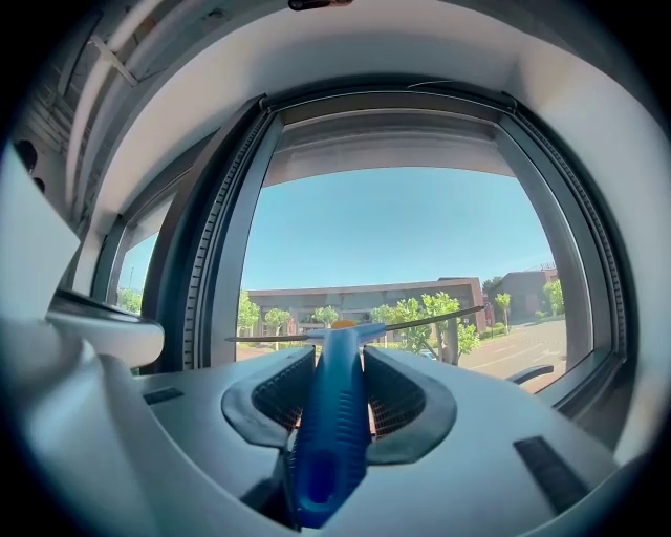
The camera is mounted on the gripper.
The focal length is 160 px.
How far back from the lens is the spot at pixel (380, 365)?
7.6 cm.
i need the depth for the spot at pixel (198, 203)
19.6 cm.
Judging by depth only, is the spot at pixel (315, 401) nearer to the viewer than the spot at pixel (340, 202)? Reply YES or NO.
YES.
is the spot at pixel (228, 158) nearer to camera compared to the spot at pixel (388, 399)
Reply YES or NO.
NO.
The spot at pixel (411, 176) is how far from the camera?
42.4 cm.
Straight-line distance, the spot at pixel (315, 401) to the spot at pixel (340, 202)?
46.1 cm.
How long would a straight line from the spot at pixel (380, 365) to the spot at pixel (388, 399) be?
1.9 cm.
